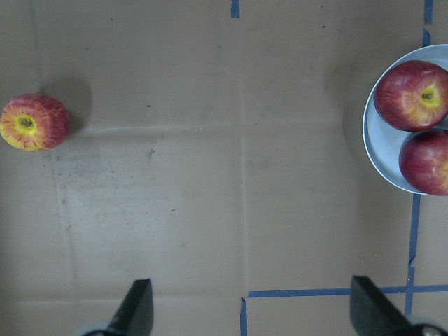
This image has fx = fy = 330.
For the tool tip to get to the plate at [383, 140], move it 0.18 metres to the right, 0.07 metres up and 0.25 metres forward.
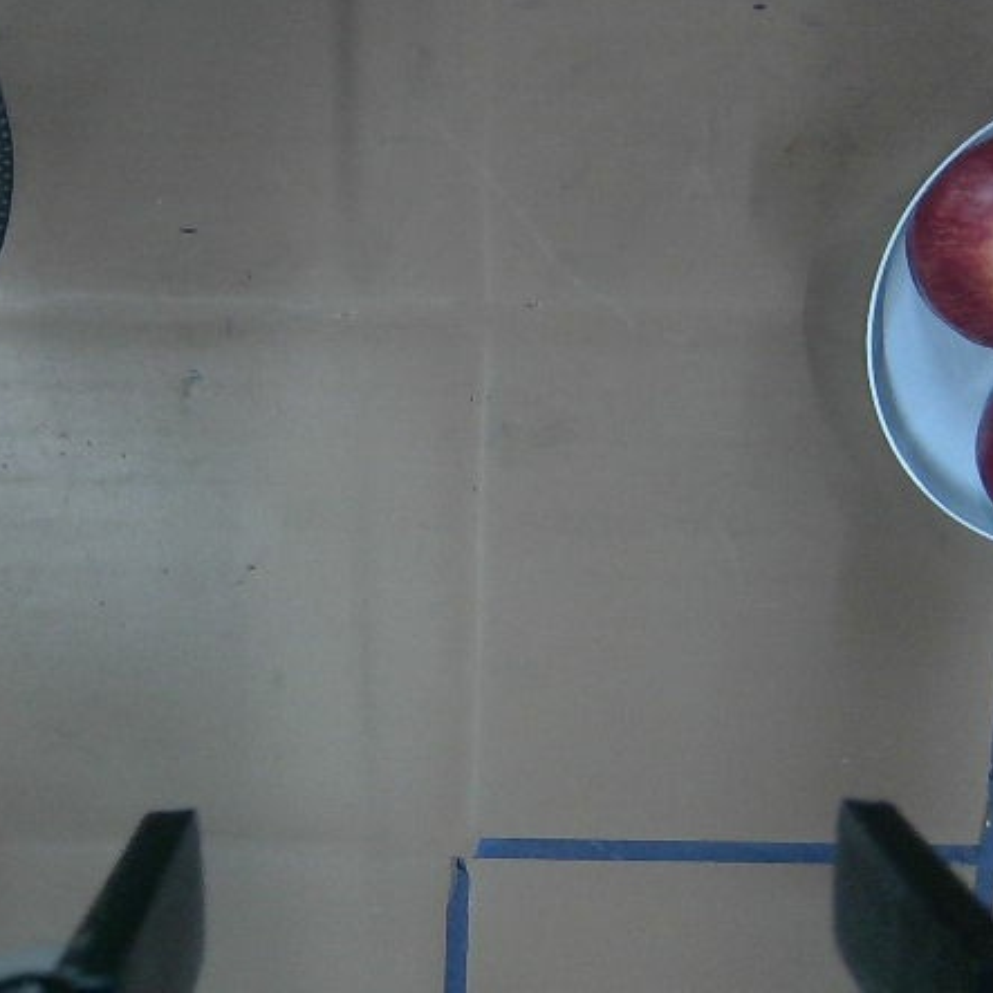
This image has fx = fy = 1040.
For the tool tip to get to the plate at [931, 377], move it 0.18 metres to the right, 0.06 metres up and 0.26 metres forward.
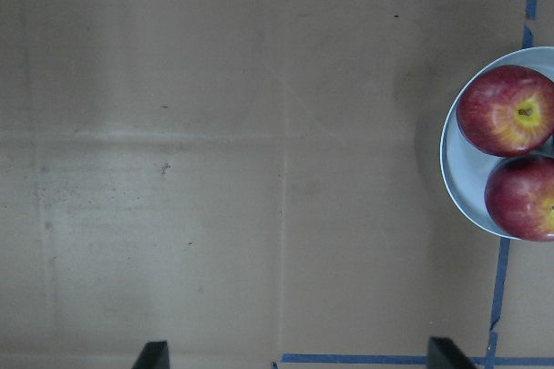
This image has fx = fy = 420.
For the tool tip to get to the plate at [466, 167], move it 0.18 metres to the right, 0.06 metres up and 0.26 metres forward.
